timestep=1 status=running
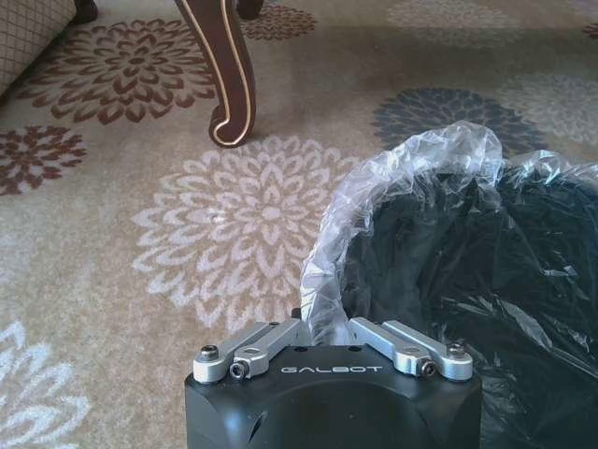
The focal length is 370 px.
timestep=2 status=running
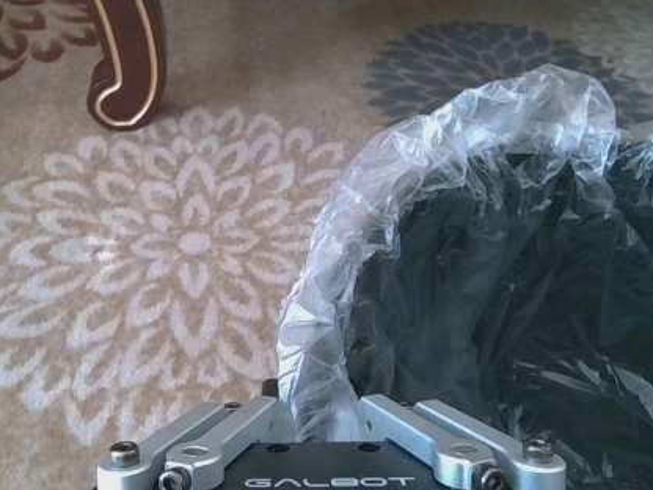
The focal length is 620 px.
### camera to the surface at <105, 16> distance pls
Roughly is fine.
The surface at <105, 16> appears at a camera distance of 63 centimeters.

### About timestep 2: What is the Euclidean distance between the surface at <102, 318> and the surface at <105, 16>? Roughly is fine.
The segment joining the surface at <102, 318> and the surface at <105, 16> has a length of 32 centimeters.

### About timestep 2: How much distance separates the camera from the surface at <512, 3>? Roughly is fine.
The surface at <512, 3> appears at a camera distance of 102 centimeters.

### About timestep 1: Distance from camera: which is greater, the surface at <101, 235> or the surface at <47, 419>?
Between the surface at <101, 235> and the surface at <47, 419>, the greater distance from the camera belongs to the surface at <101, 235>.

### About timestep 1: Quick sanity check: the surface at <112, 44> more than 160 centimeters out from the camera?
nope

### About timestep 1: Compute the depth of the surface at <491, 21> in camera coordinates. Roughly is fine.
From the lens, the surface at <491, 21> is about 127 centimeters away.

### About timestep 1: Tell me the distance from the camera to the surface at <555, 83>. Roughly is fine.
In camera coordinates, the surface at <555, 83> has a depth of 98 centimeters.

